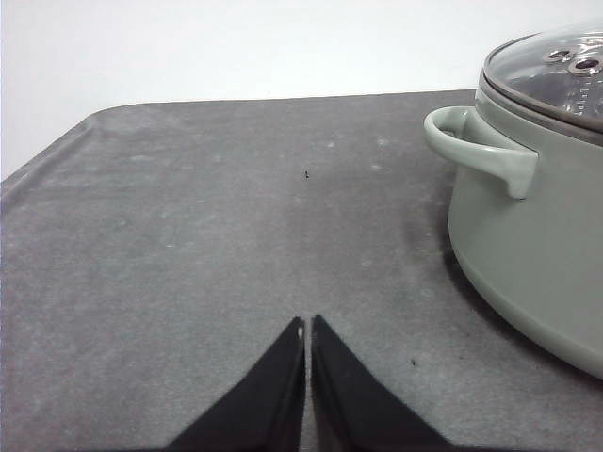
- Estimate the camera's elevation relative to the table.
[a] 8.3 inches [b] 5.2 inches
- a
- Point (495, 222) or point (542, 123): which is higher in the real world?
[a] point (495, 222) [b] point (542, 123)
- b
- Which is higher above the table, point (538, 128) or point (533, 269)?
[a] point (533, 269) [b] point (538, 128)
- b
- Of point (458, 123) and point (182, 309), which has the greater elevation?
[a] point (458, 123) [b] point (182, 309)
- a
